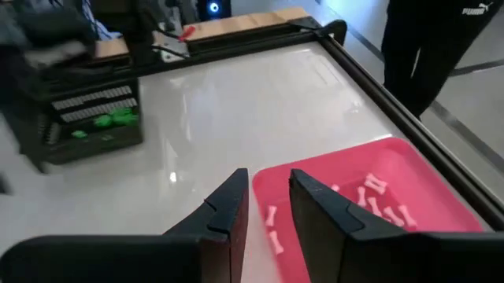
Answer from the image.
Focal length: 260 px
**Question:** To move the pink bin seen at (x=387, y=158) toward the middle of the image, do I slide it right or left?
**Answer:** left

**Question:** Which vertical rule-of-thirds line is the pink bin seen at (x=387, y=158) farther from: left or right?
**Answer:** left

